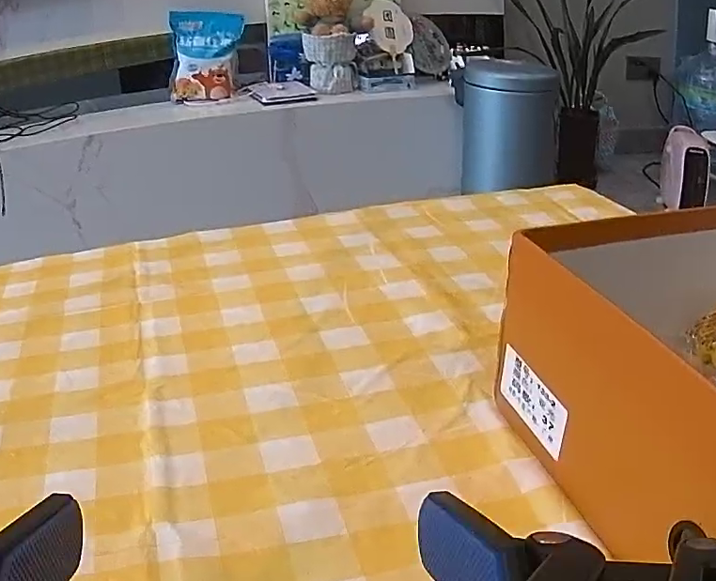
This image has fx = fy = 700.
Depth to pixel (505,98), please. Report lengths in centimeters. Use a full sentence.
The estimated depth of pixel (505,98) from the camera is 162.3 cm.
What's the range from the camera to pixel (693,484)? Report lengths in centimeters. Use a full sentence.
The distance between the lens and pixel (693,484) is 25.0 cm.
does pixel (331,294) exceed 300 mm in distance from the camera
Yep
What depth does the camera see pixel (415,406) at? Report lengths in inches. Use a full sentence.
Seen from the camera, pixel (415,406) lies at a depth of 16.6 in.
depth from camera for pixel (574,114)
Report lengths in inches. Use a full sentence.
The estimated depth of pixel (574,114) from the camera is 77.5 in.
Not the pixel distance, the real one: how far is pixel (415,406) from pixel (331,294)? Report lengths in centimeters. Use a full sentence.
The distance separating pixel (415,406) and pixel (331,294) is roughly 15.6 cm.
